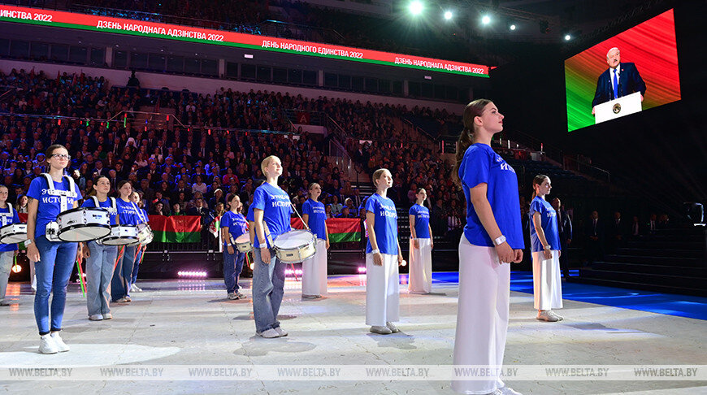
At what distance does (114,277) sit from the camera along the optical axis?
777cm

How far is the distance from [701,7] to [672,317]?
14.2 metres

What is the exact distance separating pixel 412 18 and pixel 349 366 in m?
30.0

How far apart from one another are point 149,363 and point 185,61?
25742 millimetres

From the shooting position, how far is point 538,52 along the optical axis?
28.0 metres

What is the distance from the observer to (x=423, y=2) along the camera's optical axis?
19703 mm

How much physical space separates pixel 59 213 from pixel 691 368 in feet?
18.9

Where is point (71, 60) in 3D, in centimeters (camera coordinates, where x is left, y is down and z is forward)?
(1540, -747, 2475)

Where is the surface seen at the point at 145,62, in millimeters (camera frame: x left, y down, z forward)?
(11761, -7589, 25609)

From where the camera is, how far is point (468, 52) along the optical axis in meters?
30.4

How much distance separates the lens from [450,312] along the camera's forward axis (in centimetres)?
686

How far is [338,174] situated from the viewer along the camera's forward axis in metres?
17.8

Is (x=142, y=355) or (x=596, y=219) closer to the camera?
(x=142, y=355)

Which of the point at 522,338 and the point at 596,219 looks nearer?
the point at 522,338

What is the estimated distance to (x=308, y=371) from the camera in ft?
11.8

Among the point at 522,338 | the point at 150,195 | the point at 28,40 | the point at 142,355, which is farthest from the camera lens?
the point at 28,40

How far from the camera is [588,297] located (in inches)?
346

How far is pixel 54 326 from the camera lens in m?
4.41

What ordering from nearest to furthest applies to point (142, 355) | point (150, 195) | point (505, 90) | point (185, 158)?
point (142, 355)
point (150, 195)
point (185, 158)
point (505, 90)

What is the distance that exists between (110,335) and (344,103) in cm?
2286

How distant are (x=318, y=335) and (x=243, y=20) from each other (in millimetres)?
24982

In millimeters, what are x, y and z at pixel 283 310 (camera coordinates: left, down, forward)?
(1085, 1750, 7008)

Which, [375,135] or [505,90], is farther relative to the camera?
[505,90]
